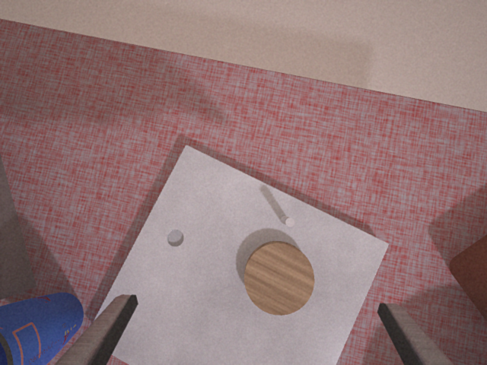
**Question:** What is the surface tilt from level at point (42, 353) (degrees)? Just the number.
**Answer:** 84

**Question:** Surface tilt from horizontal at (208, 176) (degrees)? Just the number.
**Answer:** 0

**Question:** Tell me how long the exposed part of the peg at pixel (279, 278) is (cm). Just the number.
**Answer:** 1.1

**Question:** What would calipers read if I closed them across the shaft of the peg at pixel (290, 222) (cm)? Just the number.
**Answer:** 0.6

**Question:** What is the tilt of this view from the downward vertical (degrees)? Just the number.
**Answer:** 6

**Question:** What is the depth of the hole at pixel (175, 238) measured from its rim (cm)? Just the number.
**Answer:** 0.4

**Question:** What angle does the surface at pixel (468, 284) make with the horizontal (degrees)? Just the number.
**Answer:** 90

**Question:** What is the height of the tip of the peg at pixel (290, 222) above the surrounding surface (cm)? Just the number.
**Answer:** 2.7

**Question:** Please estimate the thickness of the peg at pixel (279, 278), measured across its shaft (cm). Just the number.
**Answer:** 5.0

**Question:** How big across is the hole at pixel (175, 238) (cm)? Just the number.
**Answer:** 1.3

